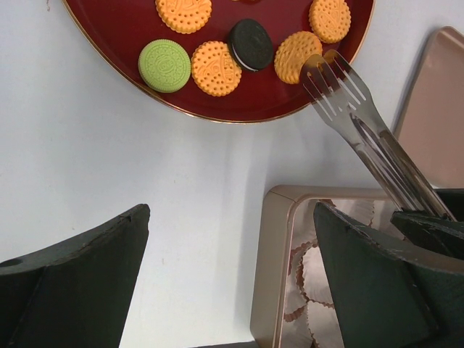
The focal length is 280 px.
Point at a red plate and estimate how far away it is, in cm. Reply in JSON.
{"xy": [118, 27], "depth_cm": 23.4}
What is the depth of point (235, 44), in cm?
24.7
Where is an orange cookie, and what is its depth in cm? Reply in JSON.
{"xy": [216, 72], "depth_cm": 25.4}
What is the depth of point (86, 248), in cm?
8.8
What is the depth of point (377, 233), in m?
0.100
